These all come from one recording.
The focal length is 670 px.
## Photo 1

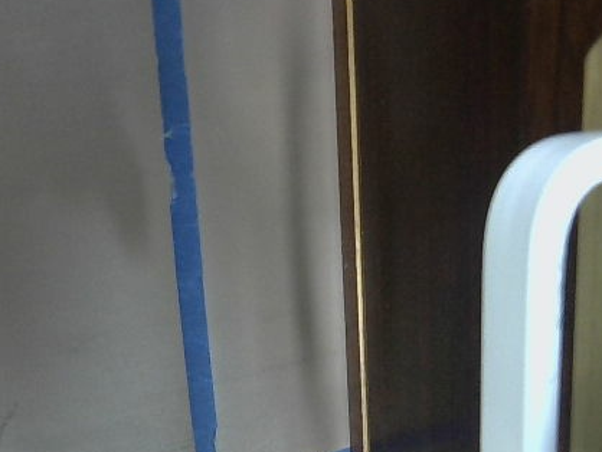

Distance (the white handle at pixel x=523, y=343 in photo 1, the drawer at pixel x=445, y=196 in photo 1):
8.2 centimeters
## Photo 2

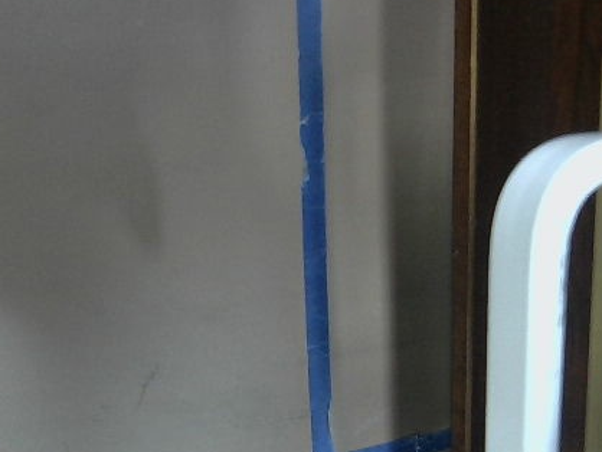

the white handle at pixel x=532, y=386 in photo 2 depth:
11.9 centimeters
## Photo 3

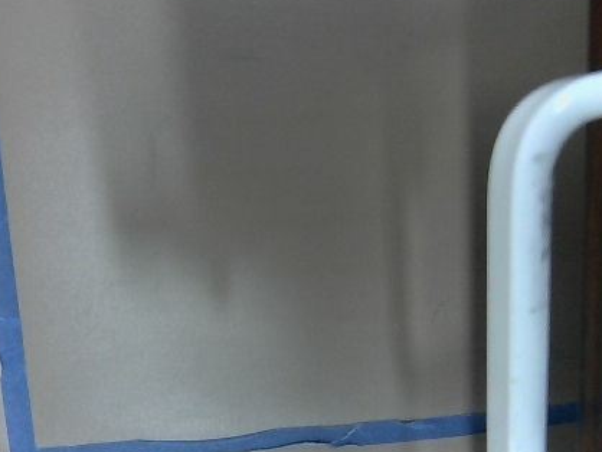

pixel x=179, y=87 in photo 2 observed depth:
23.9 centimeters
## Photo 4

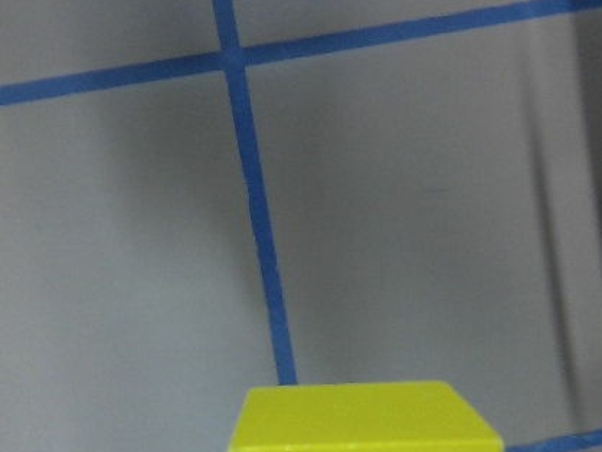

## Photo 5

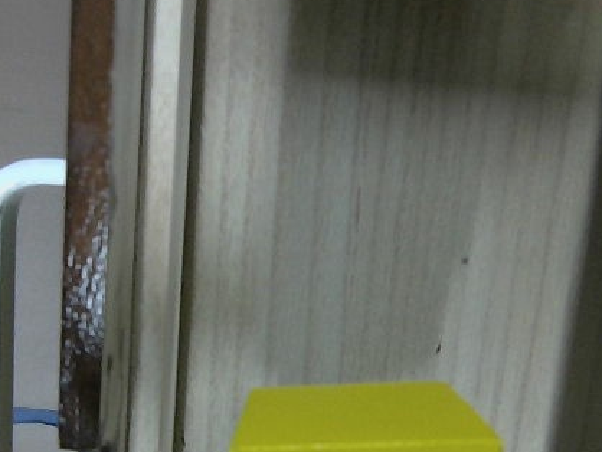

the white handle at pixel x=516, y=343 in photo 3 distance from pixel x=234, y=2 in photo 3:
17.9 centimeters
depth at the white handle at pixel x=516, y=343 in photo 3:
11.9 centimeters
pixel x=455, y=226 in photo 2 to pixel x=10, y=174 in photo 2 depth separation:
6.4 centimeters
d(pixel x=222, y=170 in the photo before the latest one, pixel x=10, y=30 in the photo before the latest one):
12.4 centimeters
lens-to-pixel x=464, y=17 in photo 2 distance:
26.8 centimeters
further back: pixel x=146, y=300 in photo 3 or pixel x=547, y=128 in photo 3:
Pixel x=146, y=300 in photo 3
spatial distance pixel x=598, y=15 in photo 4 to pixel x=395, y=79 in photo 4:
11.6 centimeters
